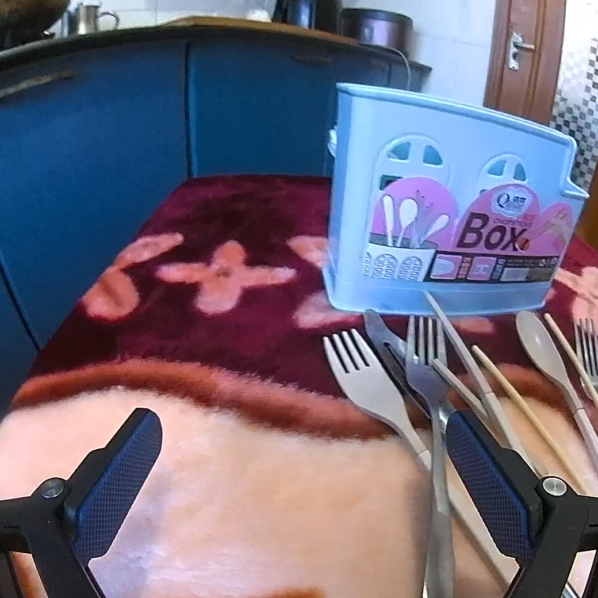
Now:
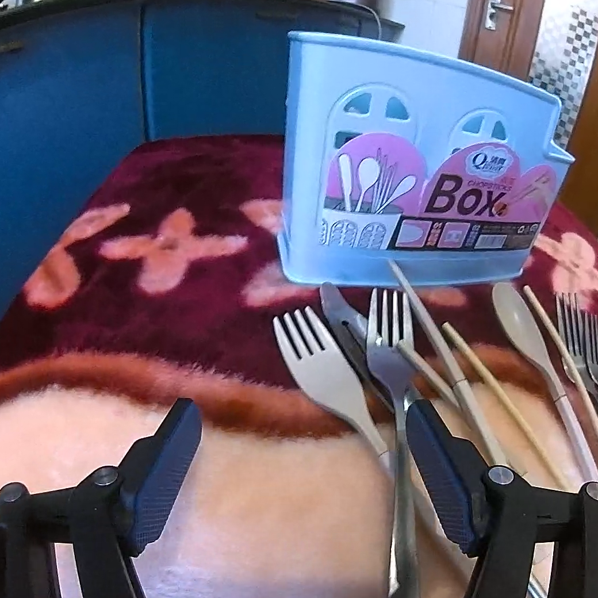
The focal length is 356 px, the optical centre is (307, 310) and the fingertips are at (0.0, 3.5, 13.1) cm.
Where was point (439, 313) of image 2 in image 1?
[469, 337]
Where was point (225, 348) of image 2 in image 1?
[281, 361]
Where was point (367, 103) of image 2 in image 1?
[406, 150]
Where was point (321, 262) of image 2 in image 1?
[365, 292]
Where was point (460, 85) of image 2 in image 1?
[485, 132]
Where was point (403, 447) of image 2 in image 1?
[438, 449]
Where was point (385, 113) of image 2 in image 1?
[422, 159]
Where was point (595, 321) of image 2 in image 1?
out of view
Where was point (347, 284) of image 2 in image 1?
[387, 313]
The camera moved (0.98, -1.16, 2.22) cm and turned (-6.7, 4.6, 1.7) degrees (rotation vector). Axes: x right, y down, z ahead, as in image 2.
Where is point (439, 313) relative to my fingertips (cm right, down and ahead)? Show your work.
Same point in image 1: (469, 337)
Lens distortion: too large to triangulate
Estimated depth ≈ 19.6 cm
Right of the camera ≈ 7.6 cm
Down from the camera ≈ 0.2 cm
From the fingertips = (right, down, depth) − fingertips = (7.6, 0.2, 19.6) − (0.0, 3.5, 13.1) = (7.6, -3.3, 6.5) cm
Between the fingers? no
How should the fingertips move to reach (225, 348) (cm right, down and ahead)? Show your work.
Same point in image 1: (281, 361)
Lens distortion: small
Without the rotation = (281, 361) rotated by (6.7, -4.6, -1.7) degrees = (253, 320)
Disparity in x = 253 − 225 = 28 px
Pixels from centre = 253 − 307 = -54 px
Depth = (focal length × move right − pixels from centre × move ahead) / disparity = (356 × 0.98 − (-54) × 2.22) / 28 = (348.88 − (-119.88)) / 28 = 468.76 / 28 = 16.7 cm
Right of the camera = (x − centre x) × depth / focal length = (225 − 307) × 16.7 / 356 = -3.8 cm
Down from the camera = (y − centre y) × depth / focal length = (348 − 310) × 16.7 / 356 = 1.8 cm
From the fingertips = (right, down, depth) − fingertips = (-3.8, 1.8, 16.7) − (0.0, 3.5, 13.1) = (-3.8, -1.7, 3.6) cm
Between the fingers? no
